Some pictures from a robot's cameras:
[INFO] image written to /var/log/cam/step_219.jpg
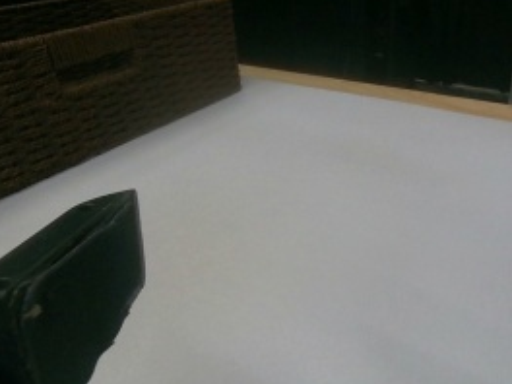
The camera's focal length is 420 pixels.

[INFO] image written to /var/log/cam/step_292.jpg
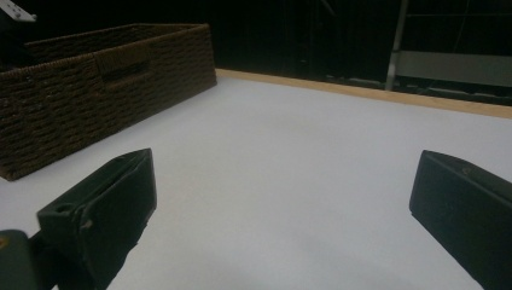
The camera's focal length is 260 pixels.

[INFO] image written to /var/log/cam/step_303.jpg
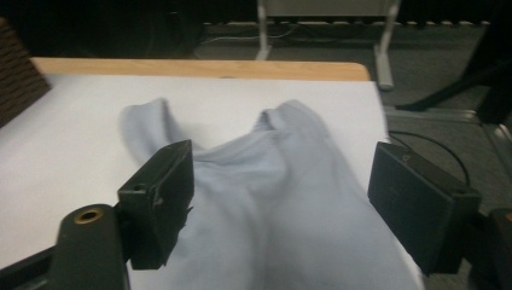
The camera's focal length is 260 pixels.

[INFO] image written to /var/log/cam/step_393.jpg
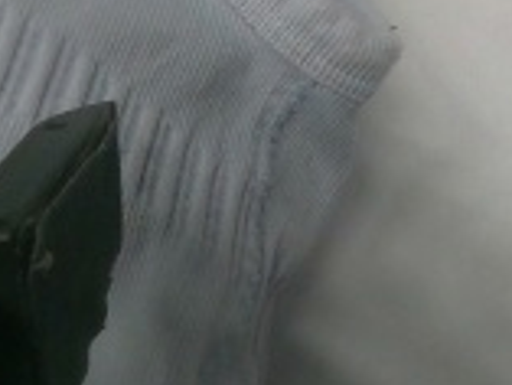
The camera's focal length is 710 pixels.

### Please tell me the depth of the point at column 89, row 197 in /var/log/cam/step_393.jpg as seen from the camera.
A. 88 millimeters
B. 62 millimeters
A

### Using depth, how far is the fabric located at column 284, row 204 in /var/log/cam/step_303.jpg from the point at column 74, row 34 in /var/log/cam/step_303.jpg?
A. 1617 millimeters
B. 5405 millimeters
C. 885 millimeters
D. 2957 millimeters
A

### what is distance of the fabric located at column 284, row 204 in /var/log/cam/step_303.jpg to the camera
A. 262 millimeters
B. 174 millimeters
A

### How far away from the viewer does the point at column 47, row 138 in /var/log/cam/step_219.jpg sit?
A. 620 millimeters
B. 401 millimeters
B

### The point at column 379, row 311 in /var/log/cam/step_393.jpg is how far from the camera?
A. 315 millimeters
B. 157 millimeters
B

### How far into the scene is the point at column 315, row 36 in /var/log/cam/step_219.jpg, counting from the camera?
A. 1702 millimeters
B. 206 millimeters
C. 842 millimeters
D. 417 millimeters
A

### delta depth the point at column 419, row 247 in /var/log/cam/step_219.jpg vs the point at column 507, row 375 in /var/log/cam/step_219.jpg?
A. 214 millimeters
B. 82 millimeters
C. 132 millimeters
B

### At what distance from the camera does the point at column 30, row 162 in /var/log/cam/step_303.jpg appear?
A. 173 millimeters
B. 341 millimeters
B

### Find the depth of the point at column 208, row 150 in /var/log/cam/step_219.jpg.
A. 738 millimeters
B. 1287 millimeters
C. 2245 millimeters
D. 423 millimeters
D

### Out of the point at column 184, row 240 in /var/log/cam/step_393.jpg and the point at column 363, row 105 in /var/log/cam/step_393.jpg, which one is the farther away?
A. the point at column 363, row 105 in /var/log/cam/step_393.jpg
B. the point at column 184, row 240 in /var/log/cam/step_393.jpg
A

